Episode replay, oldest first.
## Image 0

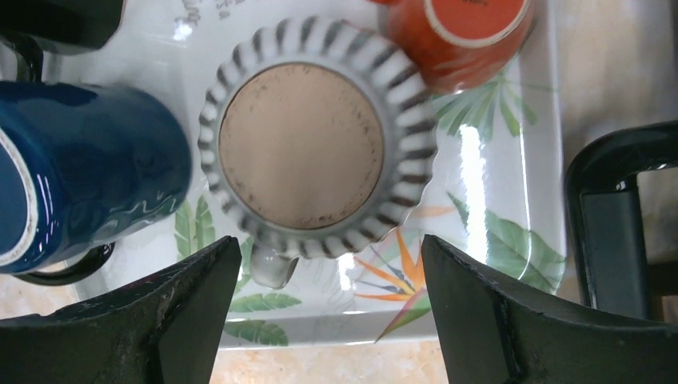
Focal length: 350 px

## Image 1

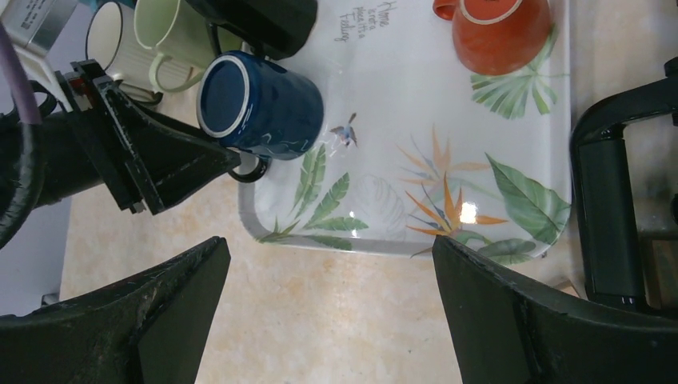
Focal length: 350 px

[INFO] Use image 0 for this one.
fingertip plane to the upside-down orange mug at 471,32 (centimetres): 4.5
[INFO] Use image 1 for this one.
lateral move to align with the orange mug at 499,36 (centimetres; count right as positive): 10.8
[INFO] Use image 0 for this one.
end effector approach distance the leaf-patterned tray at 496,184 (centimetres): 4.5
